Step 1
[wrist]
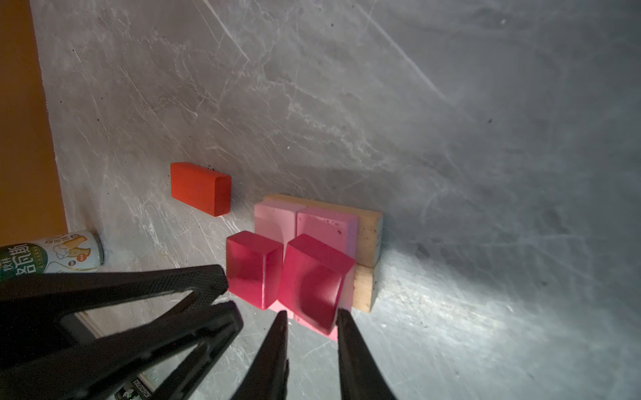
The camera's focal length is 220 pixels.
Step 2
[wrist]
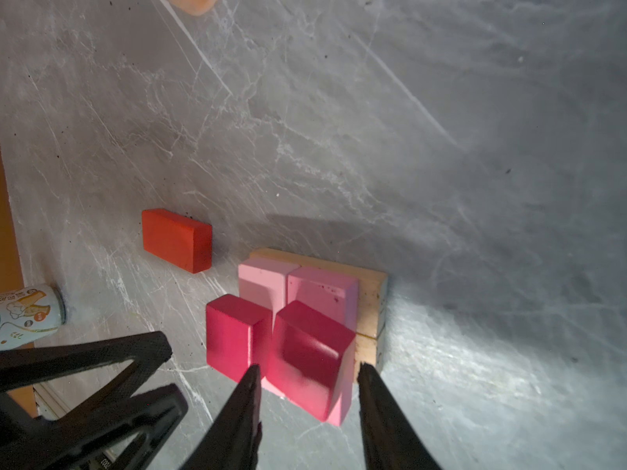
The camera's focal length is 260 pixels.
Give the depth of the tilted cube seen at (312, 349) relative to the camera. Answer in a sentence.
It's 9.8 centimeters away.

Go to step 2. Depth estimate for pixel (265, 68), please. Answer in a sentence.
It's roughly 14.1 centimeters from the lens.

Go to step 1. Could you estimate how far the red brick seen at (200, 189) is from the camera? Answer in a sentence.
Its depth is about 17.8 centimeters.

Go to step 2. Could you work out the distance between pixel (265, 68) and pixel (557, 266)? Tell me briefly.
About 15.5 centimeters apart.

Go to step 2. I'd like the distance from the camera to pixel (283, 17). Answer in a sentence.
Its depth is about 13.1 centimeters.

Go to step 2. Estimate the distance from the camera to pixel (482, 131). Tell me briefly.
9.9 centimeters, roughly.

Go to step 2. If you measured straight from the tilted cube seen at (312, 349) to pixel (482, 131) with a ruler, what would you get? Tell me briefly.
Straight line: 10.0 centimeters.

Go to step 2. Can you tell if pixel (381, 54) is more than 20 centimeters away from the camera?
No.

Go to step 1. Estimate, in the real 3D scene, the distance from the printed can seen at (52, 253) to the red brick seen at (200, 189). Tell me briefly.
Somewhere around 30.5 centimeters.

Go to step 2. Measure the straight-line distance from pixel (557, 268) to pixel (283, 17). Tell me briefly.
roughly 15.8 centimeters

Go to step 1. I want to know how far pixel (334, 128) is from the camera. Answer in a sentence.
Its depth is about 13.1 centimeters.

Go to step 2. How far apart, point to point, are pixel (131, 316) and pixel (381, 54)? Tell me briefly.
Straight line: 29.7 centimeters.

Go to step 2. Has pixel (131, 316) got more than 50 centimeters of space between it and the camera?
No.

